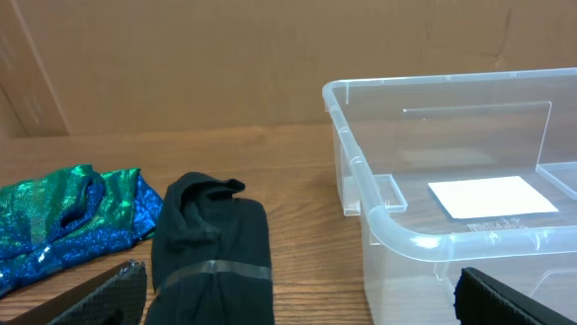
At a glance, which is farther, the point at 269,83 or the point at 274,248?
the point at 269,83

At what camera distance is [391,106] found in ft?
1.256

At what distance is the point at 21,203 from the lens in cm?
35.4

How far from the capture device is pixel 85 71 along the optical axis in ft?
1.911

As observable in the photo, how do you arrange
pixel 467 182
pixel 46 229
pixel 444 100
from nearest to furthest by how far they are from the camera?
1. pixel 46 229
2. pixel 444 100
3. pixel 467 182

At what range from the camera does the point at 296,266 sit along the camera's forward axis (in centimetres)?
31.5

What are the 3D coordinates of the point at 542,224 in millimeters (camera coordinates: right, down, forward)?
(277, 68, 334)

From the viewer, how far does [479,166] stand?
42.6 centimetres

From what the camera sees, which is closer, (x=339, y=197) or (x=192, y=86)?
(x=339, y=197)

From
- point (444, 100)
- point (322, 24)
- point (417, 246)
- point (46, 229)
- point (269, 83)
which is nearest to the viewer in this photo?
point (417, 246)

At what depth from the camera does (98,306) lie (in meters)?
0.075

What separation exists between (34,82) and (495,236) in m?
0.737

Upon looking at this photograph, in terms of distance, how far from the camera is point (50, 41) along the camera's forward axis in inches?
22.07

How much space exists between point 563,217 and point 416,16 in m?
0.374

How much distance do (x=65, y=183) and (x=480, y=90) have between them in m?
0.501

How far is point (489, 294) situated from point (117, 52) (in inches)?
25.19

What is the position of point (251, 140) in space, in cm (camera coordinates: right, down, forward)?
(-6.5, -3.8, 57.1)

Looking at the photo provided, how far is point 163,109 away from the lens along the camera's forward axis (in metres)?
0.613

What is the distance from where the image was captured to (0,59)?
57.8 cm

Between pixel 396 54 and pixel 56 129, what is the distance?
659 millimetres

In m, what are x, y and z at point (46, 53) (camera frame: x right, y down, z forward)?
(-0.418, -0.188, 0.570)

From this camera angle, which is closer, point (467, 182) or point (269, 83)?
point (467, 182)

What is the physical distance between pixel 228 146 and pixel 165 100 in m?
0.161
